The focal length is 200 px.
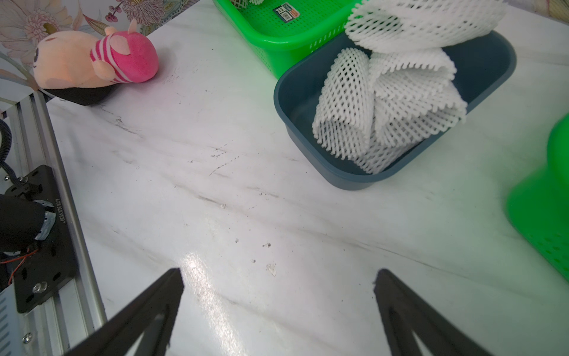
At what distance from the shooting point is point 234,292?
220 millimetres

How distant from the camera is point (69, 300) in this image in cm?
24.6

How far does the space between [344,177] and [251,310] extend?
0.162 meters

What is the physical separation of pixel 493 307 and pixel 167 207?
0.369 meters

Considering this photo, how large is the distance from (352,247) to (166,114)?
0.345m

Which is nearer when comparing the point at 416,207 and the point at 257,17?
the point at 416,207

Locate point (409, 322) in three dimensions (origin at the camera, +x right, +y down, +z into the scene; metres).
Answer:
(0.049, 0.053, 0.074)

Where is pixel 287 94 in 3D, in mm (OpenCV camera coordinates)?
(12, -92, 256)

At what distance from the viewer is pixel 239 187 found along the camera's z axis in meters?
0.268

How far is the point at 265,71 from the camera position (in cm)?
34.7

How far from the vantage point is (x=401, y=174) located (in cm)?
24.1

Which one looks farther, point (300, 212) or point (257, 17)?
point (257, 17)

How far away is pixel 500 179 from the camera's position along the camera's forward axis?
0.222 meters

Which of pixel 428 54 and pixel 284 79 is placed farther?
pixel 284 79

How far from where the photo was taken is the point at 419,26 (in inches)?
7.24

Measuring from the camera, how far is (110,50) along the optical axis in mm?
325

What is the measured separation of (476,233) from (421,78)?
6.28 inches
